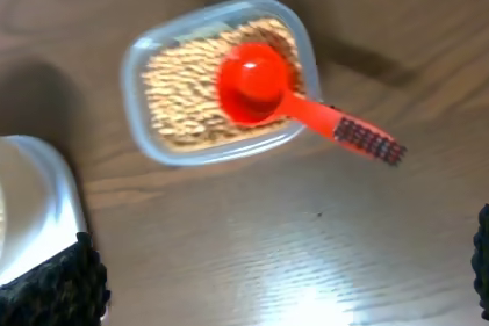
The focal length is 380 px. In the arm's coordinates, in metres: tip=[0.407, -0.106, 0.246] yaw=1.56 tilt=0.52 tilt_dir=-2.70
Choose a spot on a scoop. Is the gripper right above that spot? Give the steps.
Scoop: at (257, 96)
Where the gripper would land: (345, 172)
Offset right in the image ≈ -0.070 m
Offset up in the image ≈ 0.066 m
Image right, in the arm's axes = (cos(yaw), sin(yaw)) = (cos(1.56), sin(1.56)) = (0.011, 1.000)
Image up, in the arm's axes = (-sin(yaw), cos(yaw)) = (-1.000, 0.011)
Move = offset right × image right + offset up × image up = -0.070 × (0.011, 1.000) + 0.066 × (-1.000, 0.011) = (-0.067, -0.069) m
Target = tip + move = (0.407, -0.106) + (-0.067, -0.069) = (0.340, -0.175) m
Length of the move = √((-0.067)² + (-0.069)²) = 0.096 m
Lined up (within 0.02 m)? 0.096 ≥ 0.02, so no
